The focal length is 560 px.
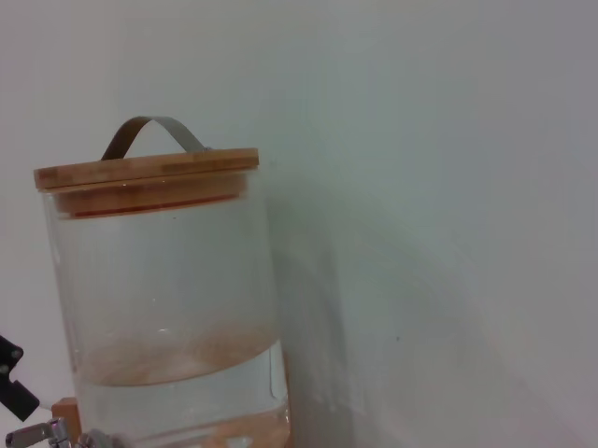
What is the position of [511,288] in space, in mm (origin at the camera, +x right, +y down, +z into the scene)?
(141, 42, 389)

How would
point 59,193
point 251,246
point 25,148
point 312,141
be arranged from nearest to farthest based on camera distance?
point 59,193
point 251,246
point 312,141
point 25,148

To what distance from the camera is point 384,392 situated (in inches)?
18.42

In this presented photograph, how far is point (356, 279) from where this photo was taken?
464mm

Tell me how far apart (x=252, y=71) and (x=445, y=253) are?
0.226 metres

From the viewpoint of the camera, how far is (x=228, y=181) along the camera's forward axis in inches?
14.75

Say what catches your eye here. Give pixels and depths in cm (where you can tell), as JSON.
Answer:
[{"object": "glass dispenser", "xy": [169, 309]}, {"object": "wooden lid", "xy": [145, 172], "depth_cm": 33.9}]

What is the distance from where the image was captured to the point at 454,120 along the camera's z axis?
391 millimetres

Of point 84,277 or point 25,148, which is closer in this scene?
point 84,277

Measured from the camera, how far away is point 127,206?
0.351 metres

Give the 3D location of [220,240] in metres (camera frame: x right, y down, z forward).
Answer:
(-0.057, 0.009, 0.380)

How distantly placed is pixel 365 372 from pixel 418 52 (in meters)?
0.258

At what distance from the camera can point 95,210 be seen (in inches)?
13.94

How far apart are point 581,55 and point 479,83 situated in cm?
6.2

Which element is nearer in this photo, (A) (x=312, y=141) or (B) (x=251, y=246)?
(B) (x=251, y=246)

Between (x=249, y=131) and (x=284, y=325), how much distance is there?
0.590ft

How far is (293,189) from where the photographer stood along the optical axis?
1.591 feet

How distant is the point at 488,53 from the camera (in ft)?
1.217
